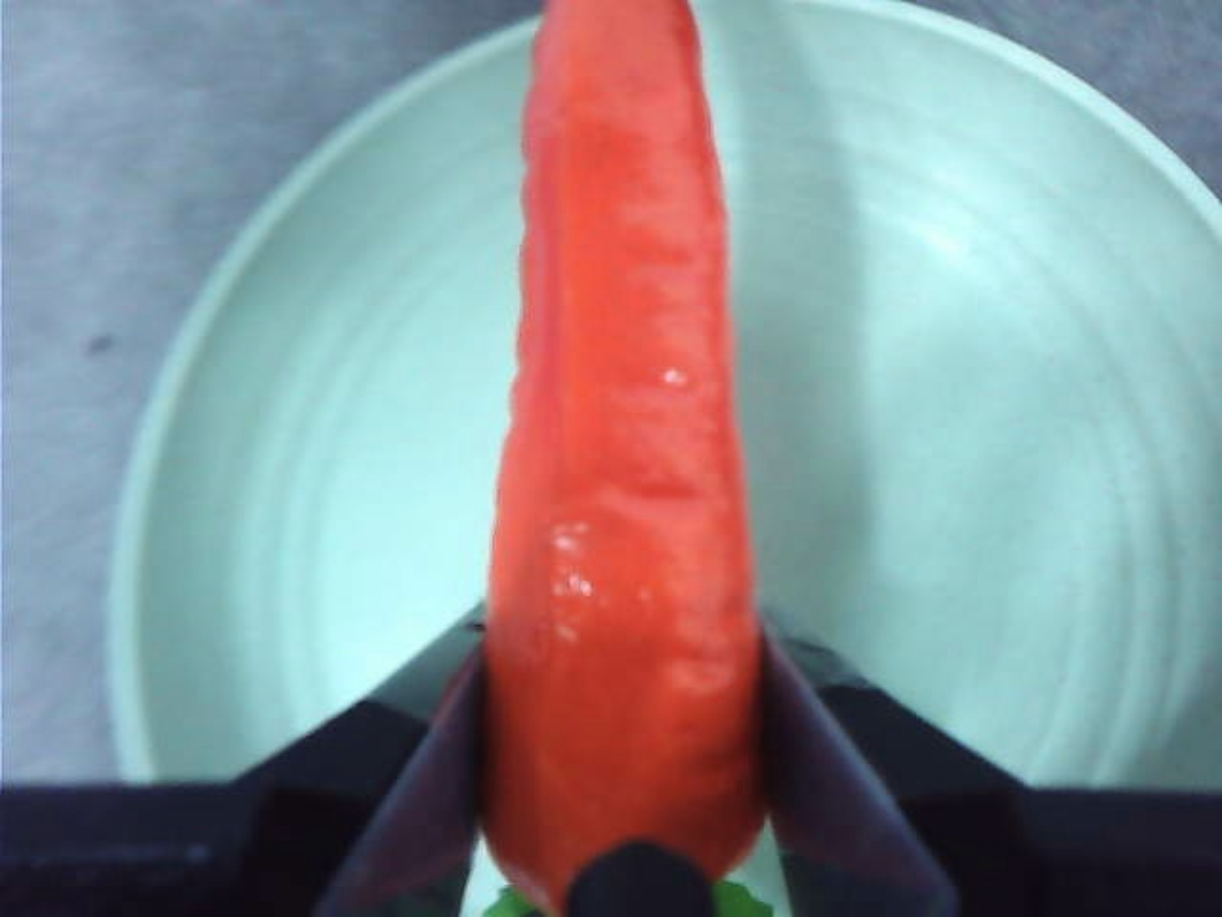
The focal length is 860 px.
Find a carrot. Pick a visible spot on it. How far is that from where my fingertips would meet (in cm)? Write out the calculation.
Where the fingertips would meet: pixel (625, 622), depth ≈ 13.4 cm
Carrot: pixel (621, 480), depth ≈ 10.1 cm
Forward = object depth - fingertip depth = 10.1 - 13.4 = -3.3 cm
Right of the fingertips ≈ 0.0 cm
Down from the fingertips ≈ -2.3 cm
Straight-line distance = sqrt(forward^2 + right^2 + down^2) = sqrt((-3.3)^2 + 0.0^2 + (-2.3)^2) = 4.0 cm
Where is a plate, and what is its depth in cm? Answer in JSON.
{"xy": [955, 383], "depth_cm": 15.6}
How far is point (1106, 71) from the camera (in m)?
0.161
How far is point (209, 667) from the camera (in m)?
0.174
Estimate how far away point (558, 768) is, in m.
0.095
